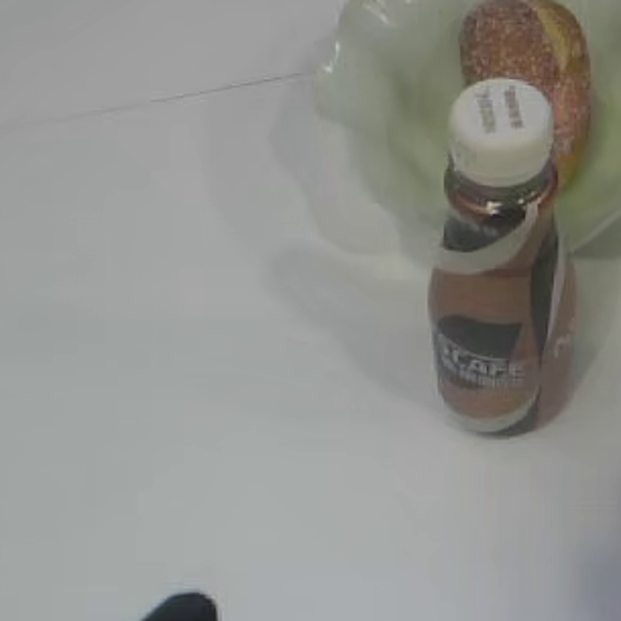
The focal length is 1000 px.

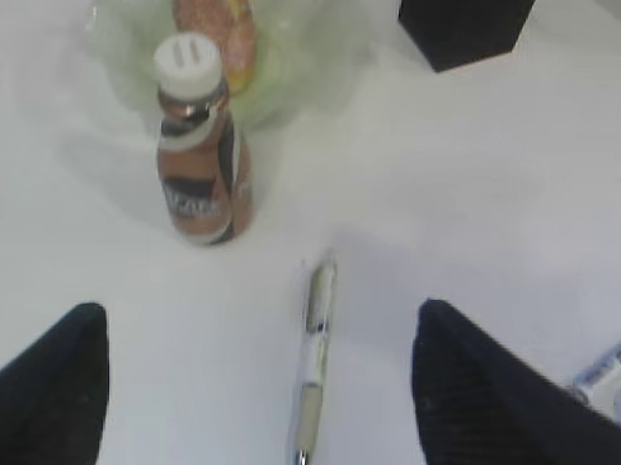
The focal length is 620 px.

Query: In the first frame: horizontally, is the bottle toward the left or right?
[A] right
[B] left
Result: [A] right
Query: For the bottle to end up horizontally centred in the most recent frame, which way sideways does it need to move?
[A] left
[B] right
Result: [B] right
